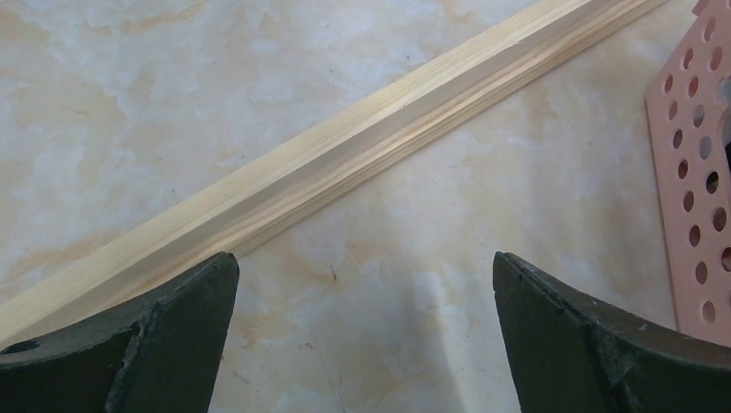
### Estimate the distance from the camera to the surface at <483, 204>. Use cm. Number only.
20.4

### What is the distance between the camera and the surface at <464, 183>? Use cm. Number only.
20.9

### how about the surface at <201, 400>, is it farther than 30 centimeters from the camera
Nope

